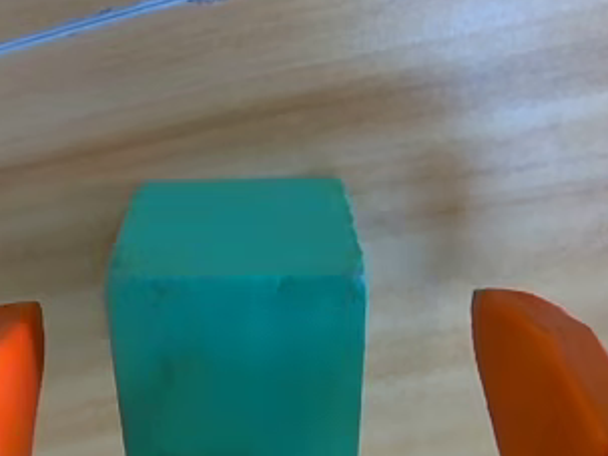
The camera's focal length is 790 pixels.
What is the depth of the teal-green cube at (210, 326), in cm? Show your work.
Physical size ≈ 4.0 cm
Edges: (111, 326), (364, 326)
Apparent size = 364 - 111 = 253 px
Distance from the camera = focal length * physical size / apparent size = 790 * 4.0 / 253 = 12.5 cm
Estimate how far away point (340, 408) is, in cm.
13.1
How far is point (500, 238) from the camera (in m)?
0.159
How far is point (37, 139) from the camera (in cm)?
15.4
